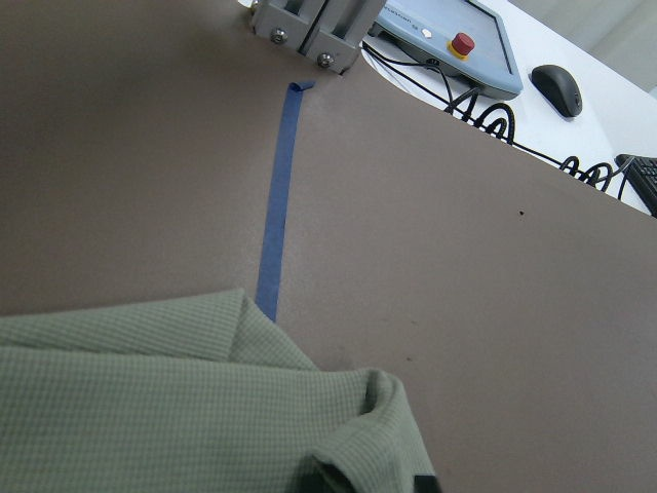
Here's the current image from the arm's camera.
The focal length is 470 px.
nearest pick (the spot at (620, 231), the spot at (360, 357)):
the spot at (360, 357)
Euclidean distance the spot at (210, 350) to the spot at (222, 371):
1.0 cm
depth to the spot at (210, 350):
18.2 cm
camera depth of the spot at (193, 96):
24.8 cm
the spot at (544, 98)–the spot at (360, 357) distance:
74.5 cm
the spot at (222, 371) depth from viewpoint:
17.6 cm
the spot at (193, 96) / the spot at (620, 231) distance:
37.6 cm
